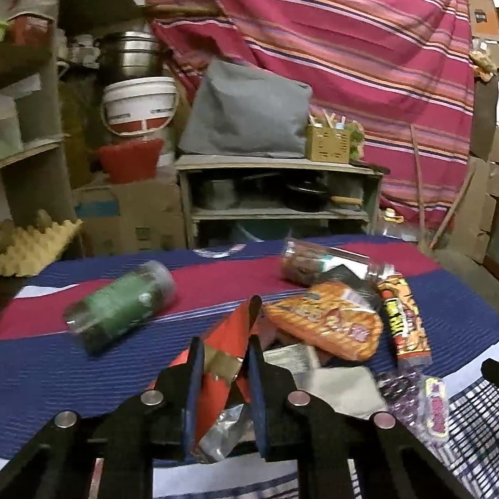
Measured across, the green jar seen at (119,307) comes to 58 millimetres.
When the green jar seen at (119,307) and the striped curtain seen at (361,77) are compared by distance to the camera, the closer is the green jar.
The long orange wrapper seen at (405,324) appears at a camera distance of 240 millimetres.
In this image, the depth of the orange snack bag seen at (325,324) is roughly 249 millimetres.
